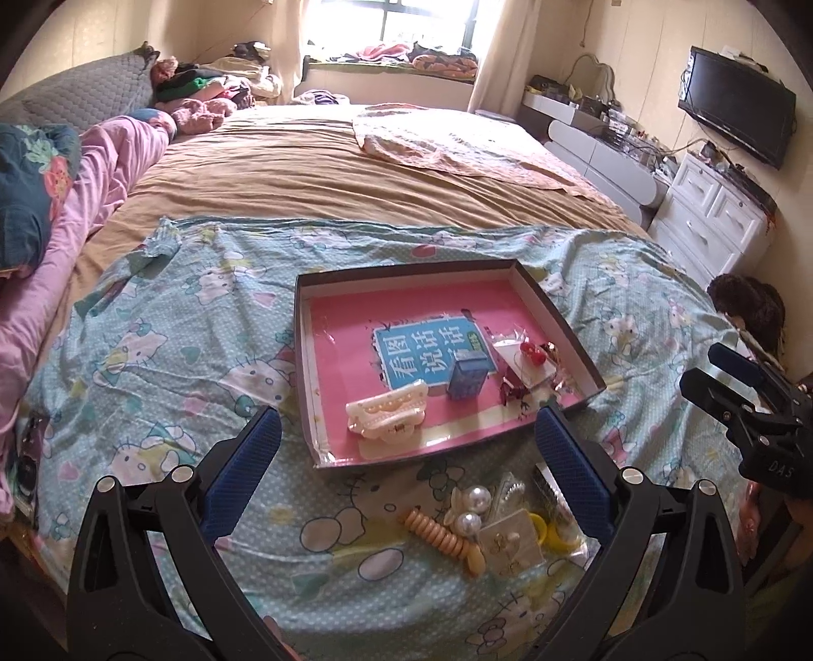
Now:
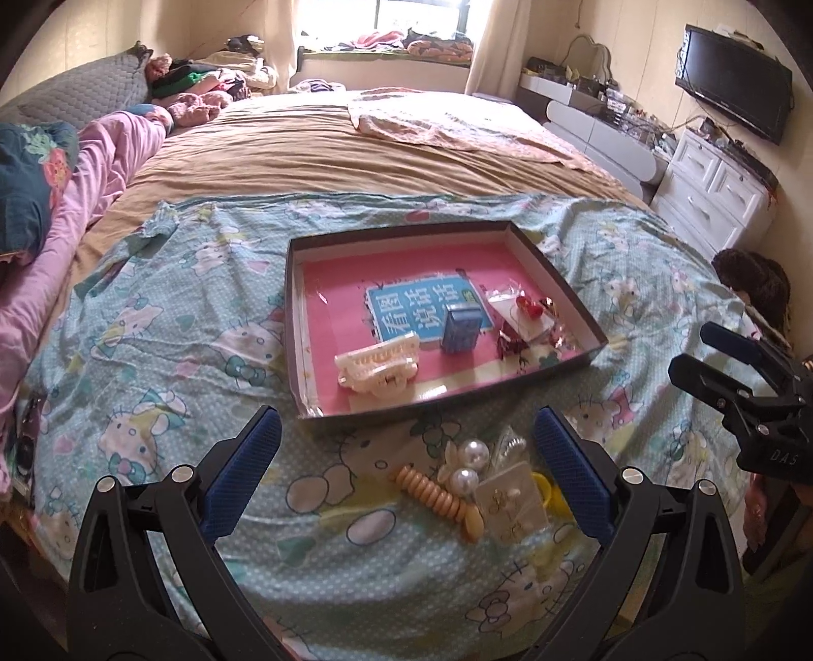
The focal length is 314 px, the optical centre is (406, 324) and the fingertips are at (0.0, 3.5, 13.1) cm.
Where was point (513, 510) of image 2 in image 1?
[512, 550]
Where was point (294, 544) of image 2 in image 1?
[308, 580]
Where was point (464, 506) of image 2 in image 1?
[467, 546]
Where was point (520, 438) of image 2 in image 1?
[520, 482]
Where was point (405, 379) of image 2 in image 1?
[413, 426]
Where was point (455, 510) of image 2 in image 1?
[459, 549]
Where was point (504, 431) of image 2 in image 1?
[505, 477]
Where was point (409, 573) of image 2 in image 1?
[415, 605]
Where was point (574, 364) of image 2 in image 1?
[573, 409]
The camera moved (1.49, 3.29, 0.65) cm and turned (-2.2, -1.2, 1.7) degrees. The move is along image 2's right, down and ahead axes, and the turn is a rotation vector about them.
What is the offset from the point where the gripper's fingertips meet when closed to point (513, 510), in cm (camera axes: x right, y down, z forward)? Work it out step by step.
Match in image 1: (512, 550)
Lens distortion: too large to triangulate
Depth ~ 17.8 cm
Right of the camera ~ 7.3 cm
Down from the camera ~ 12.7 cm
Offset = (right, down, depth) - fingertips = (7.3, 12.7, 17.8) - (0.0, 3.5, 13.1) = (7.3, 9.2, 4.7) cm
Would closing now pinch that exact spot? no
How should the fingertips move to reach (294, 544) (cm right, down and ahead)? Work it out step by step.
Match in image 1: (308, 580)
Lens distortion: significant, but it mostly cancels in the depth
Corrected for the turn = (308, 580) rotated by (2.2, 1.2, -1.7) degrees = (325, 562)
Shift in x = 325 - 294 = 31 px
Pixels from centre = 325 - 406 = -81 px
Depth = (focal length * move right - pixels from centre * move ahead) / shift = (314 * 1.49 - (-81) * 0.65) / 31 = (467.86 - (-52.65)) / 31 = 520.51 / 31 = 16.8 cm
Right of the camera ~ -7.8 cm
Down from the camera ~ 15.2 cm
Offset = (right, down, depth) - fingertips = (-7.8, 15.2, 16.8) - (0.0, 3.5, 13.1) = (-7.8, 11.7, 3.7) cm
Would closing now pinch that exact spot? no
